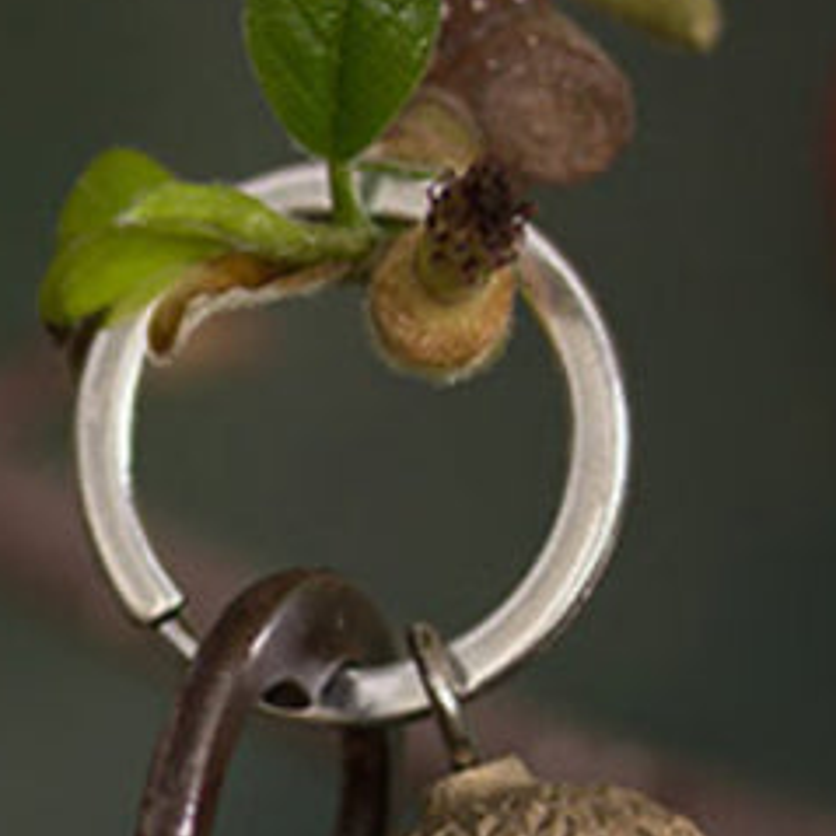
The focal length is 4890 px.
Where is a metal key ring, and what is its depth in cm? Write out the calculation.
Location: (547, 568)
Edge pixels: (78, 477), (624, 477)
Apparent size = 624 − 78 = 546 px
True size ≈ 2.5 cm
Depth = focal length × true size / apparent size = 4890 × 2.5 / 546 = 22.4 cm
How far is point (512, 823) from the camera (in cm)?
21.5
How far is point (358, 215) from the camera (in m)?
0.222
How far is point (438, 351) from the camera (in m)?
0.220
